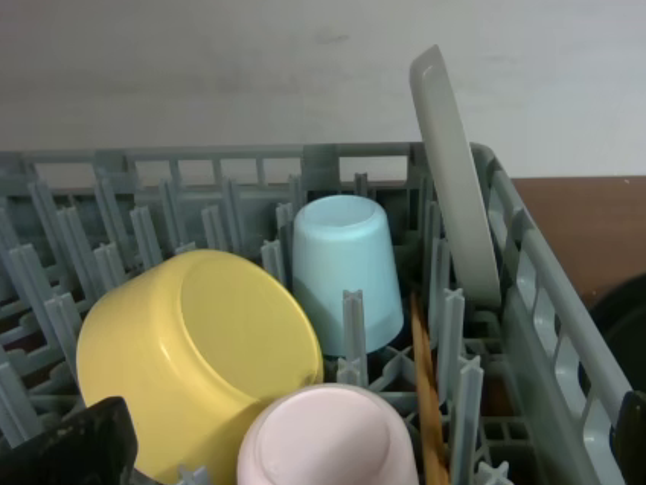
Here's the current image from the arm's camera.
> Is point column 278, row 450 located more distant from the camera compared to point column 250, row 148?
nope
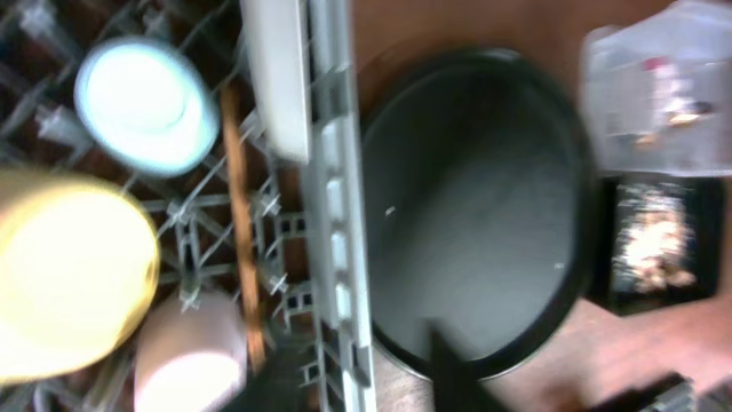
> Is point column 92, row 342 located more distant from the camera compared to point column 578, row 135?
nope
